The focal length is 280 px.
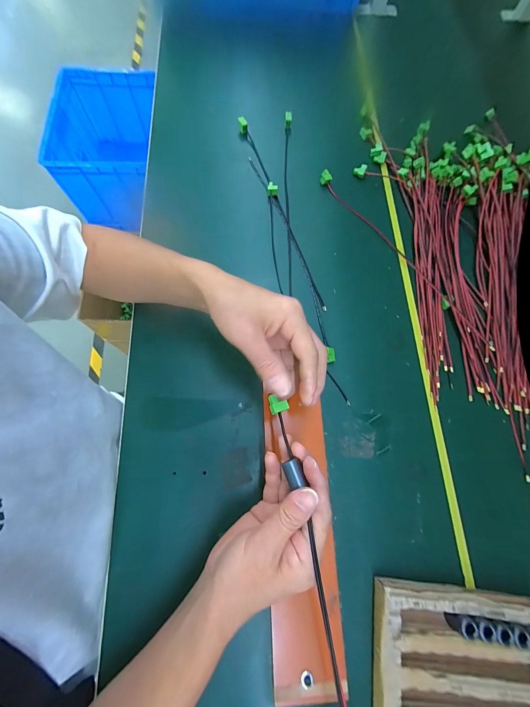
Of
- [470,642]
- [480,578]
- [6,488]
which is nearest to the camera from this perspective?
[6,488]

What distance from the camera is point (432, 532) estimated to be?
0.329m

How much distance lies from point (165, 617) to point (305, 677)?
15.0 centimetres

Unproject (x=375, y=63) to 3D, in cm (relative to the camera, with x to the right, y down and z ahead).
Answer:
(26.3, -69.1, 67.4)

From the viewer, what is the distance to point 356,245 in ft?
1.415

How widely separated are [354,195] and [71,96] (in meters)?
1.141

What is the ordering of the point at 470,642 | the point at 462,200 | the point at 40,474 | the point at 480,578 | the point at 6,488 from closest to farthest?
the point at 6,488 < the point at 40,474 < the point at 470,642 < the point at 480,578 < the point at 462,200

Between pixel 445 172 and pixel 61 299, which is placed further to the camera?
pixel 445 172

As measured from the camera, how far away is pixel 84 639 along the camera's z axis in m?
0.257

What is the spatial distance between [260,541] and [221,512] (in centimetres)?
10.3

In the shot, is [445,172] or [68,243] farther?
[445,172]

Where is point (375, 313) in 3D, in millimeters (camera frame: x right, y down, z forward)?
(158, -58, 406)

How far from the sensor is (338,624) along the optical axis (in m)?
0.292

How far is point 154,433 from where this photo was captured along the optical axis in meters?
0.345

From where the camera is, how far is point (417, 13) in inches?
23.16

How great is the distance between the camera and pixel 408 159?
1.538 feet

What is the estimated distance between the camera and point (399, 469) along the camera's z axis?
34.6 cm

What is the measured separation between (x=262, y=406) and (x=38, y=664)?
0.906ft

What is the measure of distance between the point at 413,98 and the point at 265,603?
1.014m

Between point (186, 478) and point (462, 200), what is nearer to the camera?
point (186, 478)

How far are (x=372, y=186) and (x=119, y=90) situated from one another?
3.530 feet

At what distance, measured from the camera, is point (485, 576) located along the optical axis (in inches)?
12.58

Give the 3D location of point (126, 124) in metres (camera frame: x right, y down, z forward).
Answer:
(-0.533, -0.884, 1.091)
